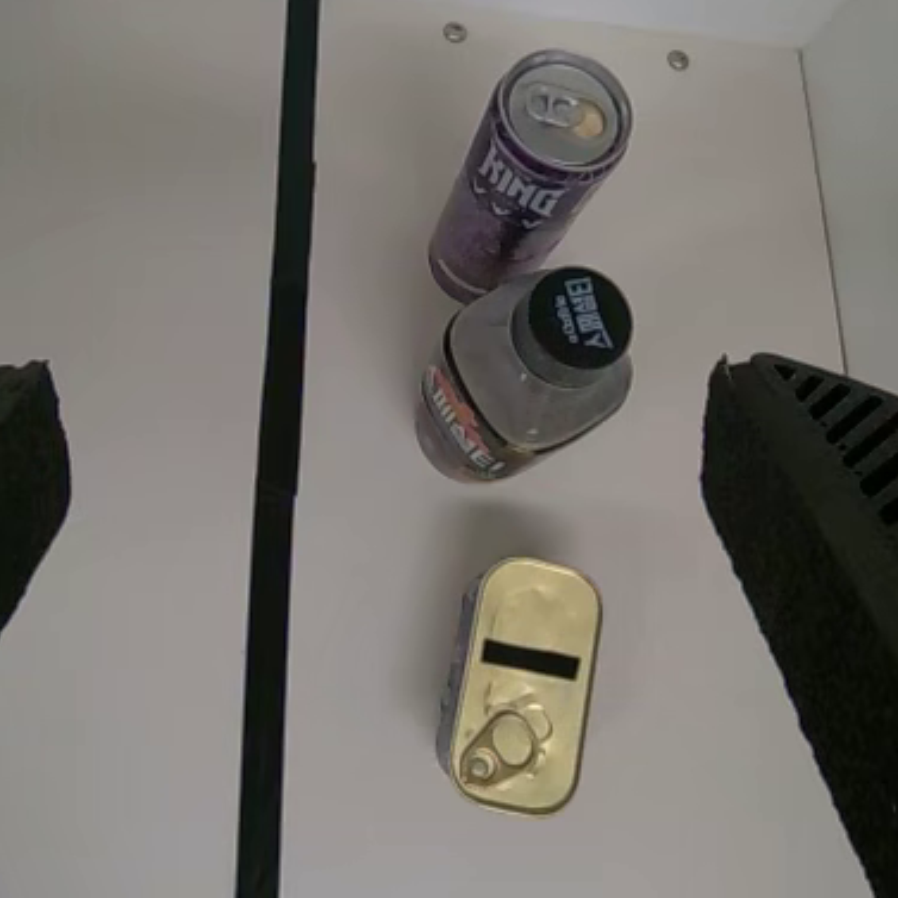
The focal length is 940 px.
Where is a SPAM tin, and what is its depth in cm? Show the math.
Location: (522, 684)
Endpoints: (501, 807), (537, 560)
Size in pixels = √((537 - 501)² + (807 - 560)²) = 250 px
Physical size ≈ 10.0 cm
Distance from the camera = focal length · physical size / size in pixels = 940 · 10.0 / 250 = 37.6 cm
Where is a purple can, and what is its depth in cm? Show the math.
Location: (527, 179)
Endpoints: (472, 140), (574, 218)
Size in pixels = √((574 - 472)² + (218 - 140)²) = 128 px
Physical size ≈ 5.4 cm
Distance from the camera = focal length · physical size / size in pixels = 940 · 5.4 / 128 = 39.7 cm
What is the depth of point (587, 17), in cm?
57.0
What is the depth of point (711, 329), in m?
0.521
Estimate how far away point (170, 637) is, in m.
0.415
